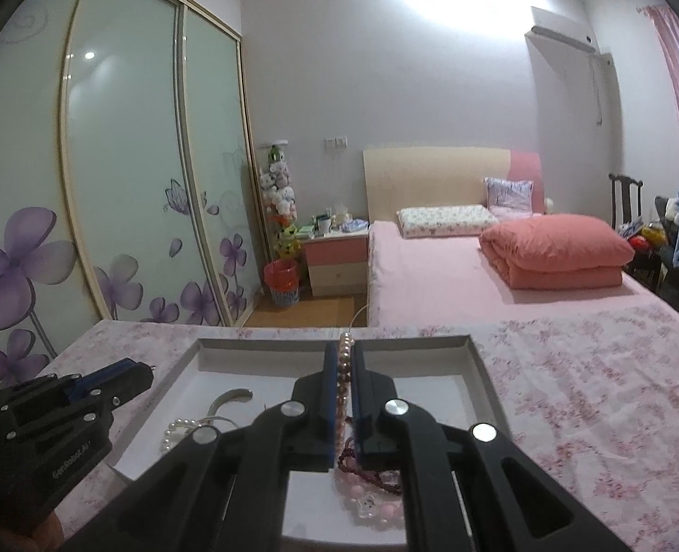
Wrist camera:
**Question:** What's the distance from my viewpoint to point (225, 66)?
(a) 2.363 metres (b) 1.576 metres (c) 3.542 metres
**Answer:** (b) 1.576 metres

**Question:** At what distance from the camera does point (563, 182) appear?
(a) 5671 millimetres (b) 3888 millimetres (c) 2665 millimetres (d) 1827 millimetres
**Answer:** (d) 1827 millimetres

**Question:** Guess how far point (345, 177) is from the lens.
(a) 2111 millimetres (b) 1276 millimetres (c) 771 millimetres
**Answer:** (a) 2111 millimetres

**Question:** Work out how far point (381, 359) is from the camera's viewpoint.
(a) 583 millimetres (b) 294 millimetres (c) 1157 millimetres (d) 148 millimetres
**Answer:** (b) 294 millimetres

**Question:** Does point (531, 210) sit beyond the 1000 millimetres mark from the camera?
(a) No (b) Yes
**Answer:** (b) Yes

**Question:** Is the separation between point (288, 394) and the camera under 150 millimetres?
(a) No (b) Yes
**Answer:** (a) No

